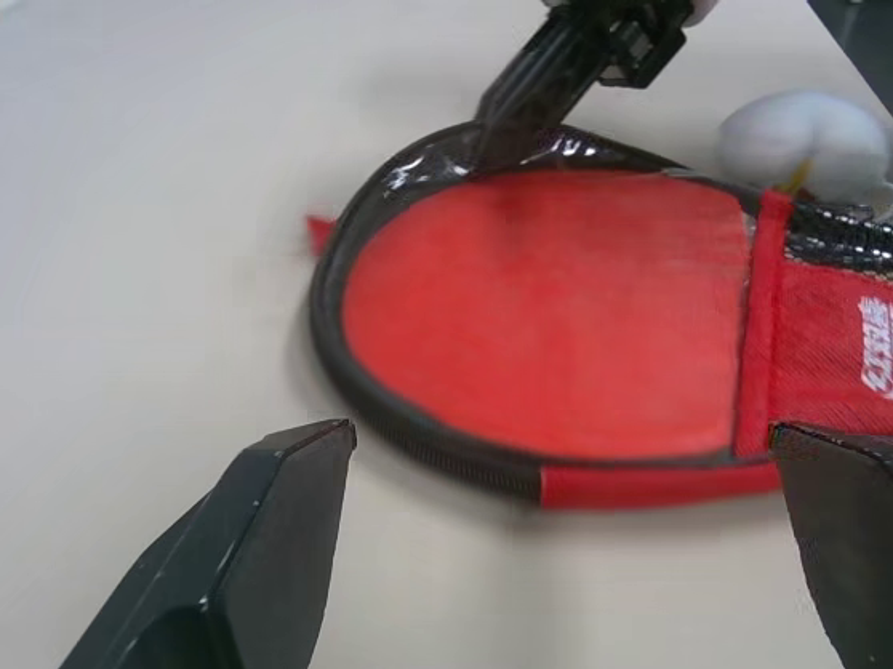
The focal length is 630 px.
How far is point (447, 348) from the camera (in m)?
0.20
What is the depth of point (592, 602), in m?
0.17
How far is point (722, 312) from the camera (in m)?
0.21
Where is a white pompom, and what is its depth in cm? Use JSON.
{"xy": [840, 136], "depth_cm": 26.1}
